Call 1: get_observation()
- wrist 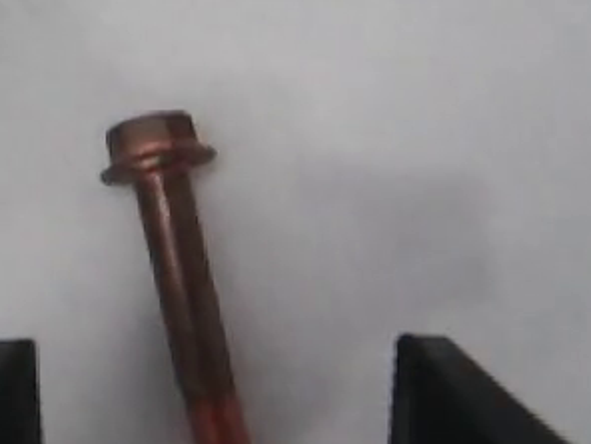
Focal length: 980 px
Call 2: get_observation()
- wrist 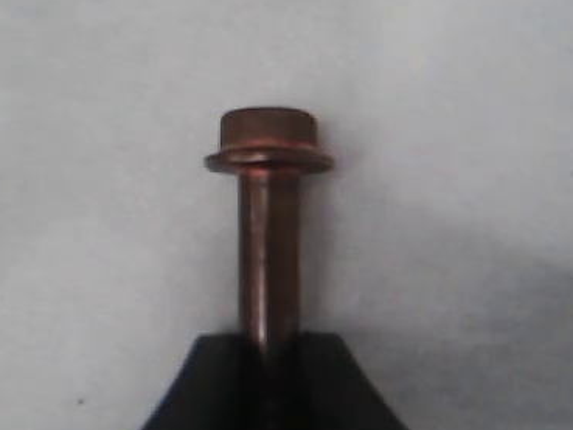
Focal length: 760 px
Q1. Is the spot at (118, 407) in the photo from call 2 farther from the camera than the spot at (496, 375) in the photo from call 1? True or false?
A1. False.

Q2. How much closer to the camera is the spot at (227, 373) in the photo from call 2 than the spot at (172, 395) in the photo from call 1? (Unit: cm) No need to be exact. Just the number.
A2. 7

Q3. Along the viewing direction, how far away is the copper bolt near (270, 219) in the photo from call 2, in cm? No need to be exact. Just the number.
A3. 12

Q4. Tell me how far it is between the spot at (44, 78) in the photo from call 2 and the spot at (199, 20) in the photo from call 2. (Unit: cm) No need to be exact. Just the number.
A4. 3

